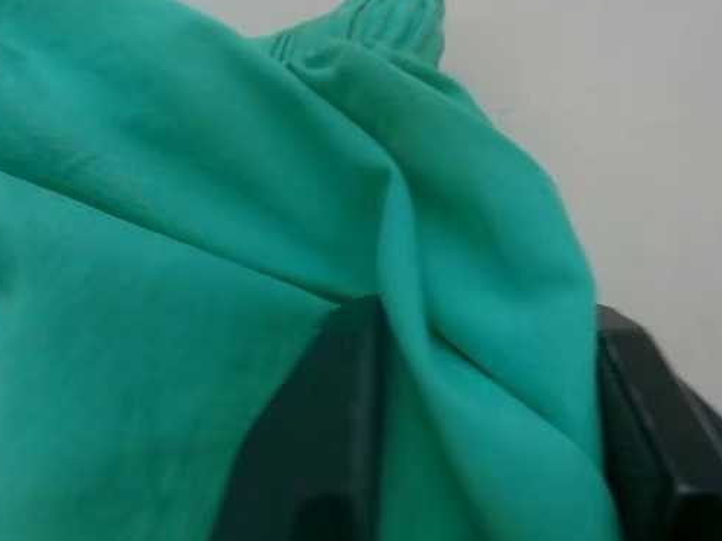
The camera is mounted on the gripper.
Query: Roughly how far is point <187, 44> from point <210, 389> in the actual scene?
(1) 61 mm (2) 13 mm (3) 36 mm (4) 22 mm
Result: (1) 61 mm
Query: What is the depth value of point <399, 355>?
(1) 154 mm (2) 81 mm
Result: (2) 81 mm
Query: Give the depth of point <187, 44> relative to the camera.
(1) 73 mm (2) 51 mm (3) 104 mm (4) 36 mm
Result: (3) 104 mm
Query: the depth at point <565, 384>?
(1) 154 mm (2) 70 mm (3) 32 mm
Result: (2) 70 mm
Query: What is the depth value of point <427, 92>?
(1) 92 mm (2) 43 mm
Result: (1) 92 mm
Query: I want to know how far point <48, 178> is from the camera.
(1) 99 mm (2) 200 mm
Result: (1) 99 mm
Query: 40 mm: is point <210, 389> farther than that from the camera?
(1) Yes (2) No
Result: (1) Yes
